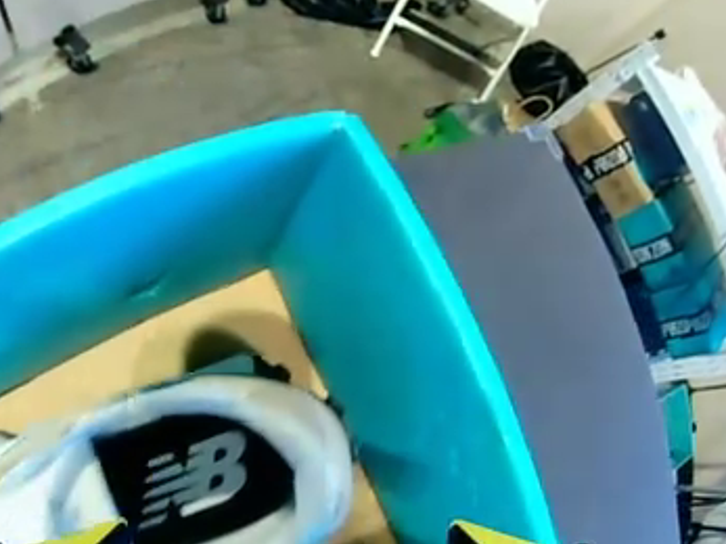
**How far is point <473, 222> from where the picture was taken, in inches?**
Approx. 13.2 inches.

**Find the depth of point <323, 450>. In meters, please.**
Approx. 0.119 meters.

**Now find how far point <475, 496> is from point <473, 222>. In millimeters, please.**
Approx. 232 millimeters.

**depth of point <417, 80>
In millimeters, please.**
Approx. 1513 millimeters.

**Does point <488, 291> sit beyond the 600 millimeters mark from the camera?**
No.

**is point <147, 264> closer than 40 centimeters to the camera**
Yes.

